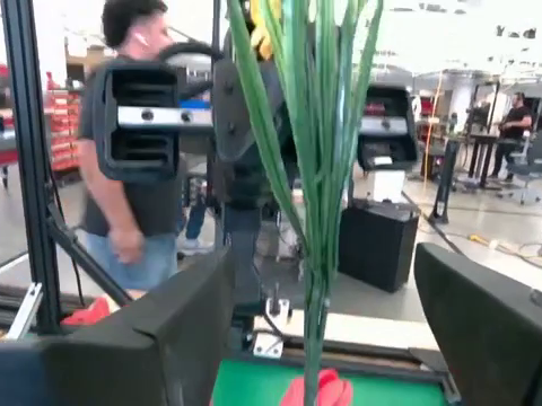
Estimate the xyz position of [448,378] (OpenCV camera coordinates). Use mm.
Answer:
(308, 304, 617)

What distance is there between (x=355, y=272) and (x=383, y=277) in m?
0.26

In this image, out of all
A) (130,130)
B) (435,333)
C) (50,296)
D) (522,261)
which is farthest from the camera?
(522,261)

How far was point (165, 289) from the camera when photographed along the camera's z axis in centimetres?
7.6

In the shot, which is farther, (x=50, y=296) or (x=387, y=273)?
(x=387, y=273)

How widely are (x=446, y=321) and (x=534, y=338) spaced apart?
2.8 centimetres

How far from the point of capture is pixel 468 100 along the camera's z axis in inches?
196.71

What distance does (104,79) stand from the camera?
189 millimetres

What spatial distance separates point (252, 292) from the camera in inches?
24.09

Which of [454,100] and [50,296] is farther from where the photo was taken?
[454,100]

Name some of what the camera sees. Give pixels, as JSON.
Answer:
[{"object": "green stems", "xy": [313, 193]}]

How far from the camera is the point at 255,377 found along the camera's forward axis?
640 millimetres

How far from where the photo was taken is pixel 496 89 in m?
4.92

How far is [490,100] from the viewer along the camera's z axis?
4909mm

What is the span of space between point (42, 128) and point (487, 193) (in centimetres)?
611.3

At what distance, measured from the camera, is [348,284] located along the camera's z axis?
2.92m

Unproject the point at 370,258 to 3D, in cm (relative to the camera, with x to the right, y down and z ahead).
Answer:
(79.5, 44.3, 286.5)

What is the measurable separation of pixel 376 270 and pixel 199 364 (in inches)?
115.31
